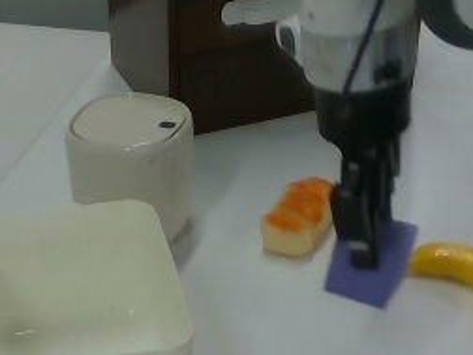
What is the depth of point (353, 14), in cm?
85.5
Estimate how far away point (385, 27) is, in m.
0.86
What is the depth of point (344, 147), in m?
0.93
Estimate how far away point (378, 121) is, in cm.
91.2
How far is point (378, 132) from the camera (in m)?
0.92
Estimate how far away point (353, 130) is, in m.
0.92
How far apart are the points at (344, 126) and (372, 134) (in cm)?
2.3
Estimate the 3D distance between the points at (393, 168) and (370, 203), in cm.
5.0
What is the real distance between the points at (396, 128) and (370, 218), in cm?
8.3
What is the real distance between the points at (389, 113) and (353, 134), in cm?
3.2
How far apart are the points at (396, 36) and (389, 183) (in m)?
0.17
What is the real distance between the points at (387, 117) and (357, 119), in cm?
2.4
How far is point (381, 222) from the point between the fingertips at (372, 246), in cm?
2.8
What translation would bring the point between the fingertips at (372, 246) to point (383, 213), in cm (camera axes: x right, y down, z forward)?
1.1, -3.1, 0.5
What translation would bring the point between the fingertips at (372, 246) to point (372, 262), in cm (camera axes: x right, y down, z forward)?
-0.7, 1.4, -2.9
